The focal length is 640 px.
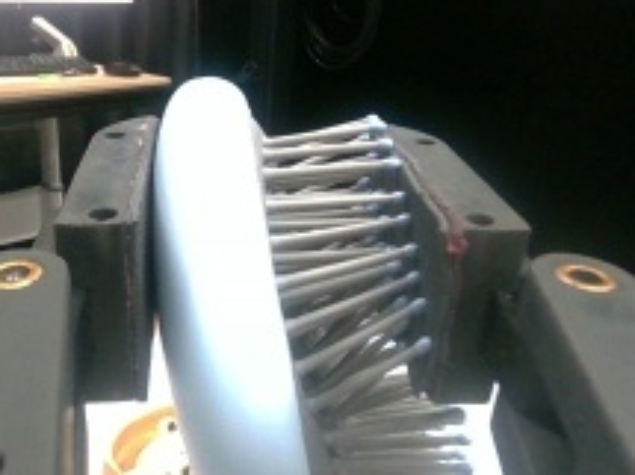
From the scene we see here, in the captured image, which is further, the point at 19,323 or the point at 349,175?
the point at 349,175

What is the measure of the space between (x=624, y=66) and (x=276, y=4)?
732 millimetres

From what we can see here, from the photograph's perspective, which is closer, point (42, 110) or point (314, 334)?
point (314, 334)

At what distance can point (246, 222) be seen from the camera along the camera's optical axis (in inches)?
3.52

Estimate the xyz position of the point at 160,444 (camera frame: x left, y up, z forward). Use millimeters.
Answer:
(65, -85, 259)

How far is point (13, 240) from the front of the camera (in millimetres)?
1764

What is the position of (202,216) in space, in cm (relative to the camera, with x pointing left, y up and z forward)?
(1.6, 0.3, 8.9)

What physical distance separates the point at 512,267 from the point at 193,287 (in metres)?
0.042

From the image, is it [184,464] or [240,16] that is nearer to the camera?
[184,464]

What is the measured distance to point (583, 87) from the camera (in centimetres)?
120.7

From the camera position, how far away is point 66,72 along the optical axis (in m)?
1.465

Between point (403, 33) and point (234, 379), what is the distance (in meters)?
1.443

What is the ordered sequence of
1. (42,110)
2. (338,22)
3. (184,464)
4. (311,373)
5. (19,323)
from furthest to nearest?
(338,22) > (42,110) > (184,464) > (311,373) > (19,323)

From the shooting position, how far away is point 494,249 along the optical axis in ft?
0.282

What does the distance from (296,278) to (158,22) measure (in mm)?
1951

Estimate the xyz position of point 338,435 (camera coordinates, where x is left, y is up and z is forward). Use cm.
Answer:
(-0.3, -2.9, 9.6)

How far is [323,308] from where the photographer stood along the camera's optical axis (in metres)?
0.094

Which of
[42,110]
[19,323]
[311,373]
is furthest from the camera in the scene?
[42,110]

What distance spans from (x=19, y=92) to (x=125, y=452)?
3.544 feet

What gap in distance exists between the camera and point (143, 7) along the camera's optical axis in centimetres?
185.2

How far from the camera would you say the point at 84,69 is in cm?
150.6

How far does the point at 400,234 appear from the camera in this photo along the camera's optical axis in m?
0.100

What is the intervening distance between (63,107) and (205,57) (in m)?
0.434
